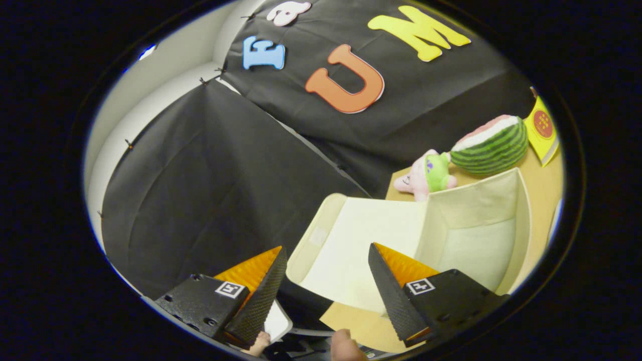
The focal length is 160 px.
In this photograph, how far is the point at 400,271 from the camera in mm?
87

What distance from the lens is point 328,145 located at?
0.85 metres

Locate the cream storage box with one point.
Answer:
[521,221]

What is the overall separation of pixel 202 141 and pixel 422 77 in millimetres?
1039

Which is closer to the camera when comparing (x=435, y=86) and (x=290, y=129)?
(x=435, y=86)

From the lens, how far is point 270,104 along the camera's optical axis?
0.78 m

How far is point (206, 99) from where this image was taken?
0.68m

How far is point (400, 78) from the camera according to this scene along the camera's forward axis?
43.0 cm

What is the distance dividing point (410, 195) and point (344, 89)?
0.58 metres

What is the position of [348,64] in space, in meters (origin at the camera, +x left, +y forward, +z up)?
(-0.094, 0.475, 0.541)

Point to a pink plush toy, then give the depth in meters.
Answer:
(426,175), 0.413 meters

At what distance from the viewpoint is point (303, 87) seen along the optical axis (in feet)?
2.12

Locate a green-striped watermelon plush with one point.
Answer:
(489, 148)

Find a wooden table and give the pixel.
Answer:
(543, 188)

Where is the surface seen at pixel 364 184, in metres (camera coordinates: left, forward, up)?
(-0.232, 0.939, -0.017)

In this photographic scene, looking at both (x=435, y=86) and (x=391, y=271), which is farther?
(x=435, y=86)

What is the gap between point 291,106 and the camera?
0.75 m

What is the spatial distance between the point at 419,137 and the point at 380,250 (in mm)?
643

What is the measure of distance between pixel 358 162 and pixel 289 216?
47.1 centimetres

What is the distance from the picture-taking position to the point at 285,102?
748mm
